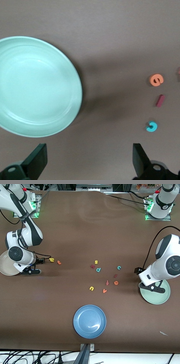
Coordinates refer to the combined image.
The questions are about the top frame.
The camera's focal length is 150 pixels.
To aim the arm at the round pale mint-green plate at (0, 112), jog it 18.8 cm to the left and 0.9 cm up.
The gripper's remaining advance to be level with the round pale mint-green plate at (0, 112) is 12.7 cm.
